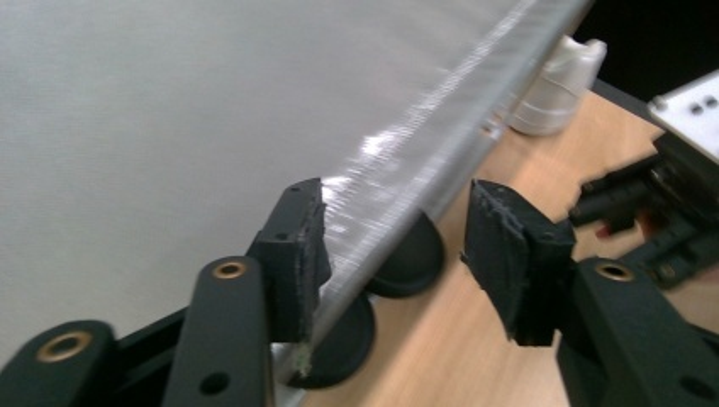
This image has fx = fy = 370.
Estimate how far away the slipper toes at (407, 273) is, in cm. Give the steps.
Actual span ≈ 6.8 cm
Endpoints: (390, 297), (439, 233)
Span in pixels = sqrt((439 - 390)^2 + (297 - 233)^2) = 81 px
Distance = focal length * actual span / span in pixels = 370 * 6.8 / 81 = 31.1 cm
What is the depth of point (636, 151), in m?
0.433
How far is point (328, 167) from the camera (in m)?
0.169
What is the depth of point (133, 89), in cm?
18.2
